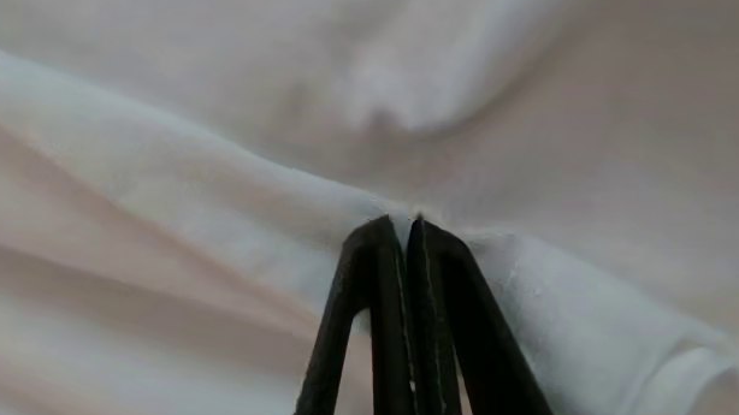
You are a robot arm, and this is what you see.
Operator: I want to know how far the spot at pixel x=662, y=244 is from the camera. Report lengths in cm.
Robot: Looks like 12.1 cm.
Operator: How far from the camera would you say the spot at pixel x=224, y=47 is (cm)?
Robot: Roughly 13.0 cm from the viewpoint.
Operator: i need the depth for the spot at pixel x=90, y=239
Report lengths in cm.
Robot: The spot at pixel x=90, y=239 sits about 13.7 cm away.
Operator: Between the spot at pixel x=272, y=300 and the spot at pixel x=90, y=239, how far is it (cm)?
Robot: It's about 3.5 cm.
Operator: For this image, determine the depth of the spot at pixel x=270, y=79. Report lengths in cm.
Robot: 12.9 cm from the camera.
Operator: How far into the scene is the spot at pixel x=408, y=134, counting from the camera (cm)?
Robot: I'd estimate 12.5 cm.
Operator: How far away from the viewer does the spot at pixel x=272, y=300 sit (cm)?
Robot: 13.2 cm.
